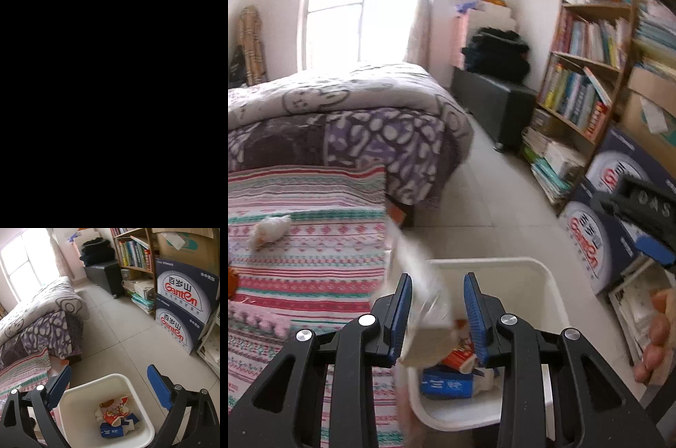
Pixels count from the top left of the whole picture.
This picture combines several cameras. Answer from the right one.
the blurred paper cup at <426, 326> camera depth	106 mm
the point at <459, 161> camera depth	585 mm
the point at <492, 132> camera depth	1196 mm
the point at <314, 275> camera depth	237 mm
the point at <369, 101> camera depth	430 mm
